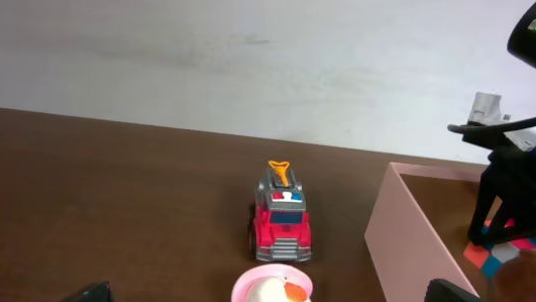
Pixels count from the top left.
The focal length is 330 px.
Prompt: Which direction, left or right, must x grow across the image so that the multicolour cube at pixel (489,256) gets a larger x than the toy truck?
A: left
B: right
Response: B

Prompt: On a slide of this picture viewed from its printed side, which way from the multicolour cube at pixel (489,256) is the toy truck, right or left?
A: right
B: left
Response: B

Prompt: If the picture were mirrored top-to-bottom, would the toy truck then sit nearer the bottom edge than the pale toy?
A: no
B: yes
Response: B

